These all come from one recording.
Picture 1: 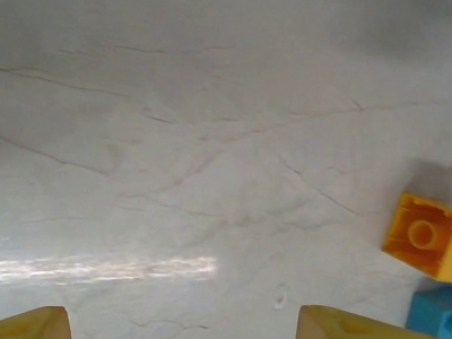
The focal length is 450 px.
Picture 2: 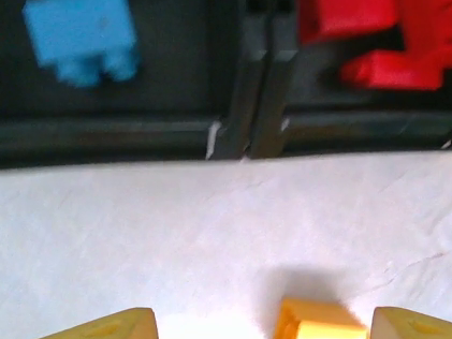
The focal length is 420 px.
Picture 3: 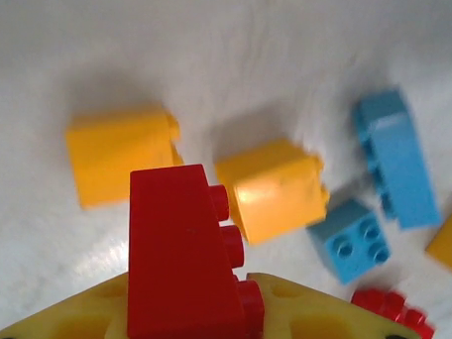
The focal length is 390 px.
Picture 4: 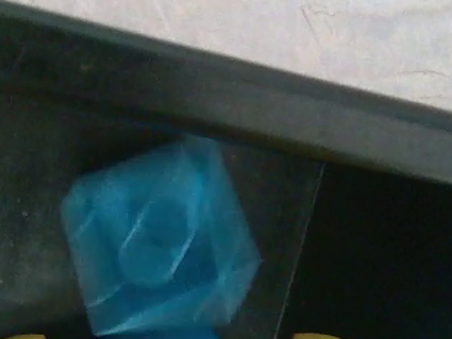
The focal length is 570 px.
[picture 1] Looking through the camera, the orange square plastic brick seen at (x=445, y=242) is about 206 mm away.
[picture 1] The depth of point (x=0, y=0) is 118 mm.
